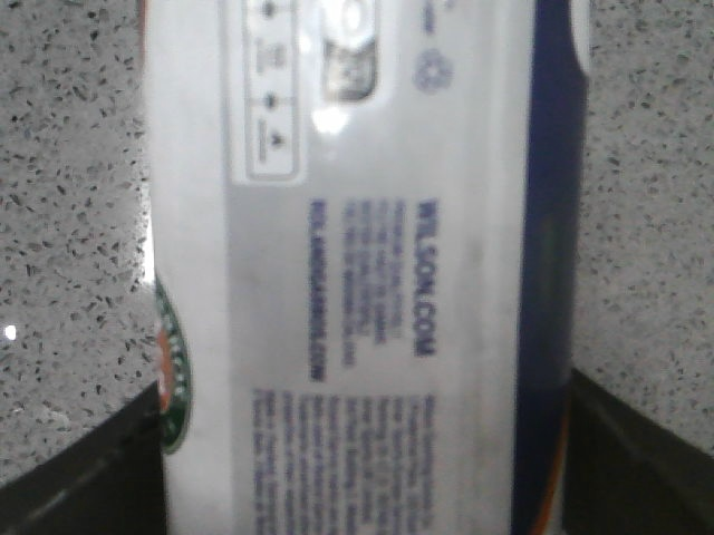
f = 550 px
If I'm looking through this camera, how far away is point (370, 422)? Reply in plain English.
Point (370, 422) appears at a camera distance of 69 mm.
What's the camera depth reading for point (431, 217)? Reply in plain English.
The distance from the camera to point (431, 217) is 68 mm.
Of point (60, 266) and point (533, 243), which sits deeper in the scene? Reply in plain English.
In this photo, of point (60, 266) and point (533, 243), the more distant one is point (60, 266).
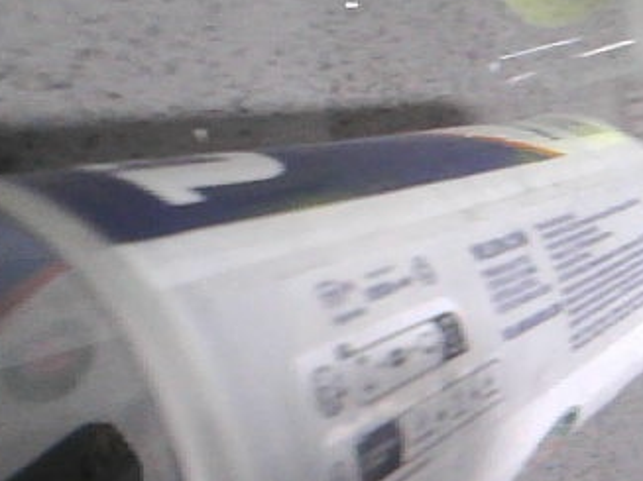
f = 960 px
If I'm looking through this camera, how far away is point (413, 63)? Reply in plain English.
Point (413, 63) appears at a camera distance of 277 mm.
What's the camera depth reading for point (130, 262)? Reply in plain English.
The distance from the camera to point (130, 262) is 100 mm.
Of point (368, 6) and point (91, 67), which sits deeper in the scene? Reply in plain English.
In this photo, of point (368, 6) and point (91, 67), the more distant one is point (368, 6).
